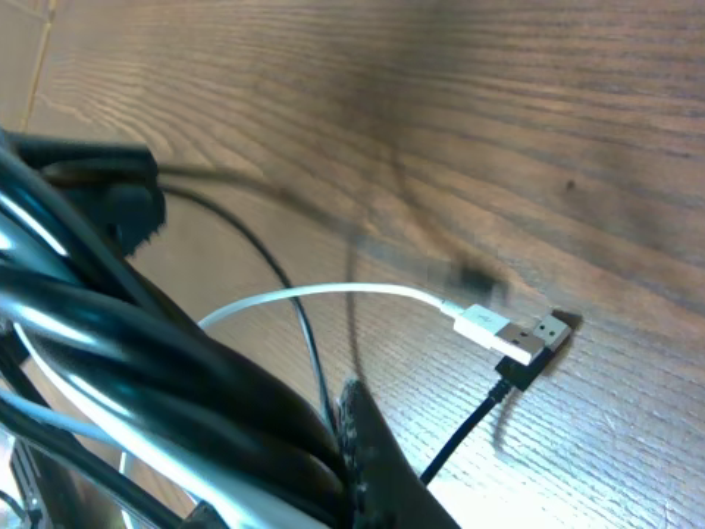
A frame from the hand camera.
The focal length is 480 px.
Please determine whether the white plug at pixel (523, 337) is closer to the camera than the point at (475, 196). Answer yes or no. yes
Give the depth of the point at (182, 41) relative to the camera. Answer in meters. 0.440
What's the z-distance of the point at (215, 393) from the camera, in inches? 2.8
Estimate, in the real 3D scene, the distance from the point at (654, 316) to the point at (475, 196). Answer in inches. 3.6
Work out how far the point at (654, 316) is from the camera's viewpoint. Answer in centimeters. 19.0
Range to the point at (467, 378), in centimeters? 23.2
